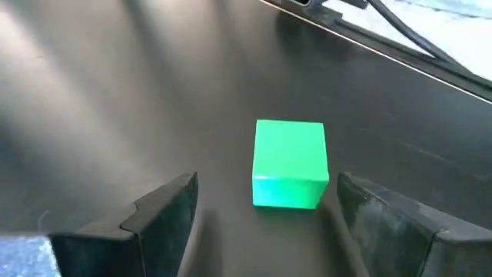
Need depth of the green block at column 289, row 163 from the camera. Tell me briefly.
Roughly 4 in from the viewpoint.

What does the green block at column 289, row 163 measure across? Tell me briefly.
About 1 in, judging by the image.

